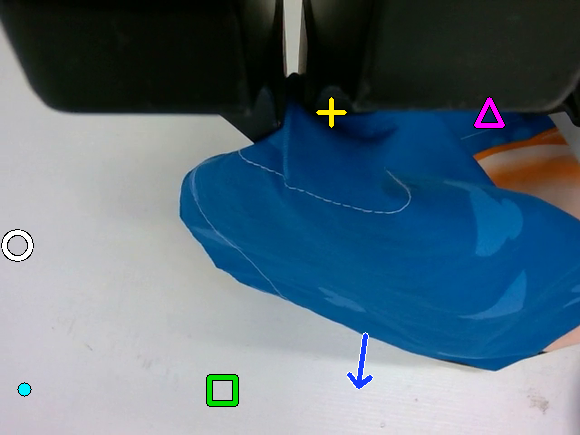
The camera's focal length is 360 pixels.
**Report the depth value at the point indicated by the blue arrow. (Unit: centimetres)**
32.9 centimeters

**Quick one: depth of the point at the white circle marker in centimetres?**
38.4 centimeters

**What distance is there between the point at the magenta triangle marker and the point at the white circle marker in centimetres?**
50.2 centimeters

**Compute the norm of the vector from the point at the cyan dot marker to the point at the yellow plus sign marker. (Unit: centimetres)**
45.4 centimeters

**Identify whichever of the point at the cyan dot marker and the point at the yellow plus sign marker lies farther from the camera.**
the point at the cyan dot marker

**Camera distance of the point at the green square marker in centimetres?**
34.4 centimeters

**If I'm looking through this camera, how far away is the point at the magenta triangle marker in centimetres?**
32.9 centimeters

